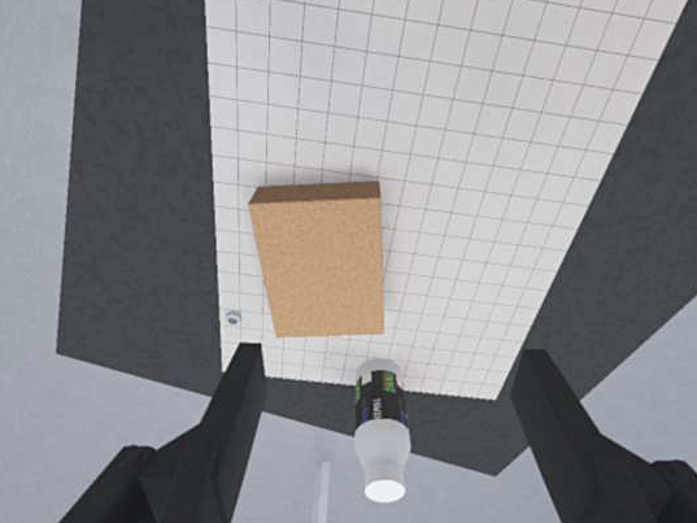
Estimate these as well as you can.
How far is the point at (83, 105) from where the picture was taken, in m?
Maybe 0.271 metres.
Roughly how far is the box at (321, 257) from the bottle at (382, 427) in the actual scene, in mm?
~152 millimetres
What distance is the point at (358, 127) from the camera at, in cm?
I'd say 27.1 centimetres.
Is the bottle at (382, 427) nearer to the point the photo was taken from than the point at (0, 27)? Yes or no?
Yes.
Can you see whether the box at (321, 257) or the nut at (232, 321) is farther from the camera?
That would be the nut.
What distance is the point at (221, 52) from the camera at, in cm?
Somewhere near 24.8 centimetres.
